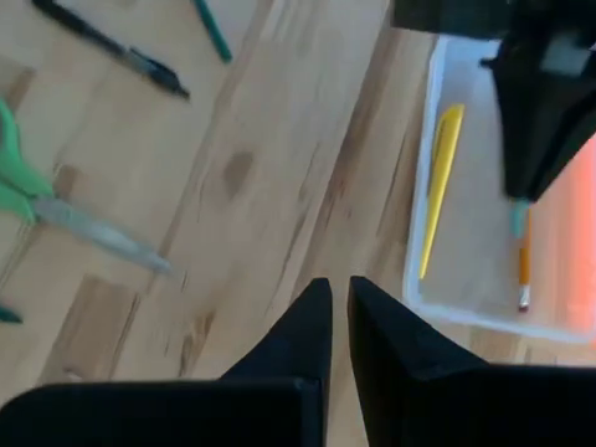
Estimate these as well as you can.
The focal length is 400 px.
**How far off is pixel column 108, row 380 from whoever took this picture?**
Relative to the camera, pixel column 108, row 380 sits at a depth of 9.8 in.

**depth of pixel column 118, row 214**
Along the camera's viewing axis, pixel column 118, row 214 is 10.6 in out.

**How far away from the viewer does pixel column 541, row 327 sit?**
Measured from the camera, pixel column 541, row 327 is 11.2 in away.

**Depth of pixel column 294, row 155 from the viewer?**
From the lens, pixel column 294, row 155 is about 11.7 in away.

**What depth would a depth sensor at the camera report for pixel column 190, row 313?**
Seen from the camera, pixel column 190, row 313 lies at a depth of 10.4 in.

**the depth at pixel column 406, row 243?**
The estimated depth of pixel column 406, row 243 from the camera is 11.6 in.

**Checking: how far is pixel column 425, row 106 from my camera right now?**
In this image, the depth of pixel column 425, row 106 is roughly 12.6 in.

